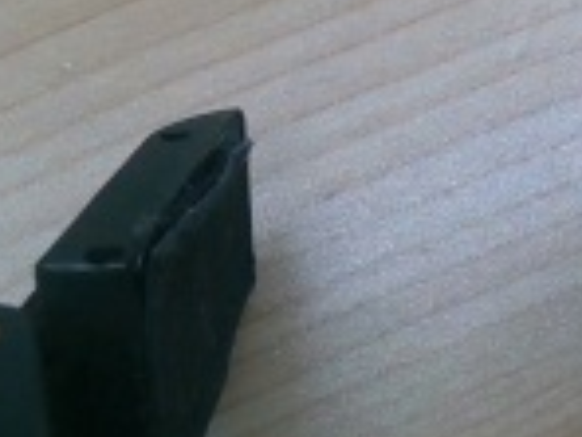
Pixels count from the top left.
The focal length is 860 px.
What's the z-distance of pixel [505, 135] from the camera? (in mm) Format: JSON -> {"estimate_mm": 114}
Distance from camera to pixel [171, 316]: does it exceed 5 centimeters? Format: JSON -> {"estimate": true}
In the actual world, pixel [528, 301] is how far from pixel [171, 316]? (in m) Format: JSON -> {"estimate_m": 0.05}
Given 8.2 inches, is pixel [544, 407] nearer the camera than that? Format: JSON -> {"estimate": true}
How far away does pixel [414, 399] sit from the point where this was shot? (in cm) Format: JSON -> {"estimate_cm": 10}
